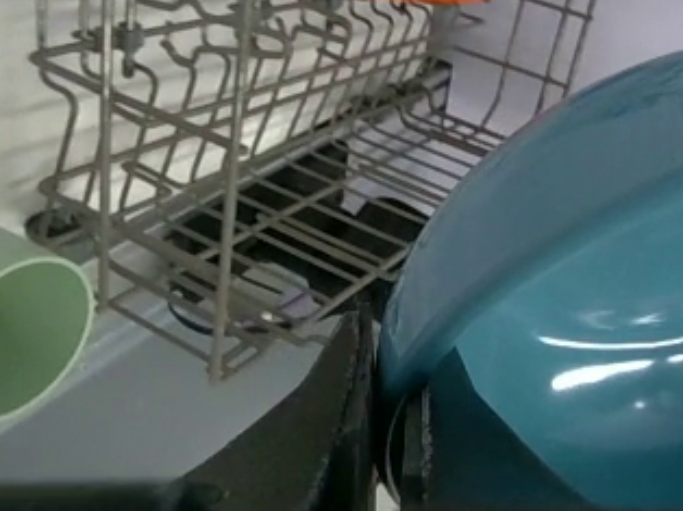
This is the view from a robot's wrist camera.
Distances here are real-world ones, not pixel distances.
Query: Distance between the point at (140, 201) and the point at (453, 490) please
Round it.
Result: about 54 centimeters
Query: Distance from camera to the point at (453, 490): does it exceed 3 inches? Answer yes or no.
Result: no
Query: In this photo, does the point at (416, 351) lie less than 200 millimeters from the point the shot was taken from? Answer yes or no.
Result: yes
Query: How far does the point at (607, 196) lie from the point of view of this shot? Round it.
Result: about 9 centimeters
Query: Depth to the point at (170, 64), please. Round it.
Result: about 52 centimeters
